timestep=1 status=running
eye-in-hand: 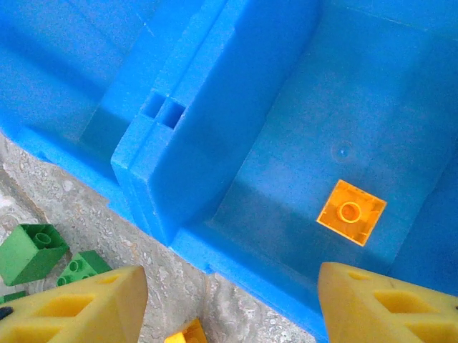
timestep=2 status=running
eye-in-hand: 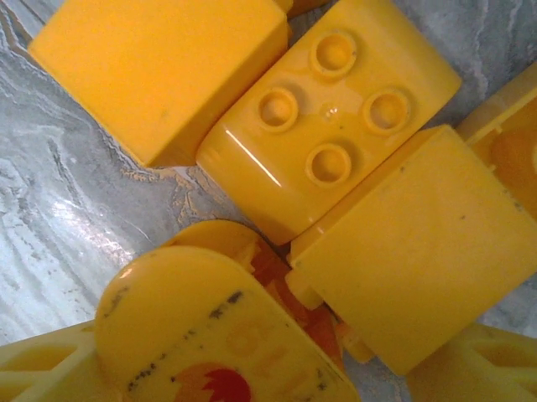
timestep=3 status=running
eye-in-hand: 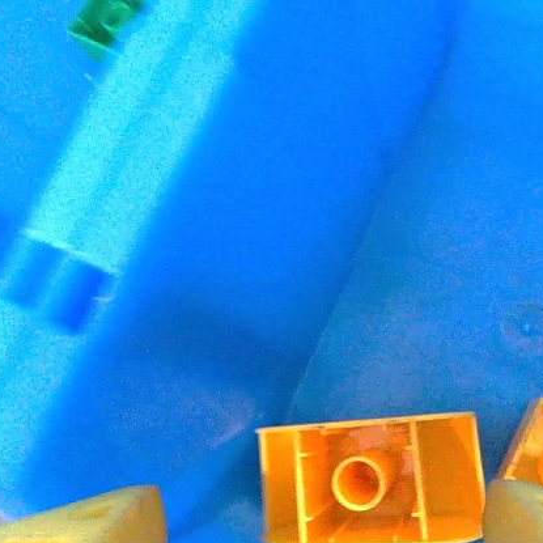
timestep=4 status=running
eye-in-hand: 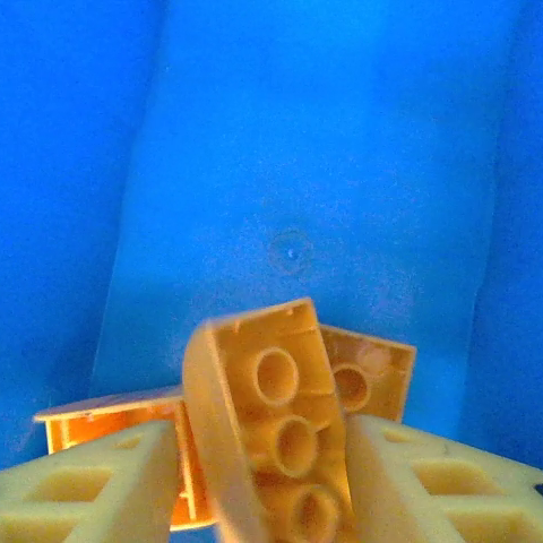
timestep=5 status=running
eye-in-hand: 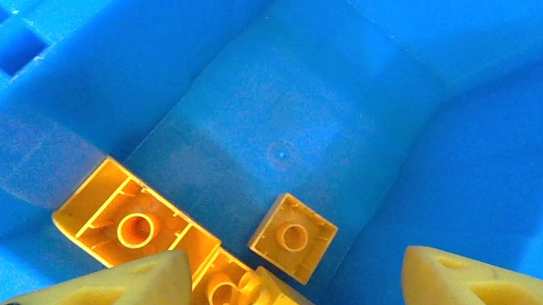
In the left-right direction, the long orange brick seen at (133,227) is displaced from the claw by 0.07 m to the left.
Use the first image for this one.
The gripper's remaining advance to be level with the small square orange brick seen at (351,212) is 0.08 m.
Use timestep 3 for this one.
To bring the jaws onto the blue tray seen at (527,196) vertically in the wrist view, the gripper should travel 0.03 m up.
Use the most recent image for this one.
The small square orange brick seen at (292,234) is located 0.08 m from the end effector's fingertips.
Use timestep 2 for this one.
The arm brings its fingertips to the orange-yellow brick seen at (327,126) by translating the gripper 0.01 m to the right, 0.06 m up and 0.00 m back.
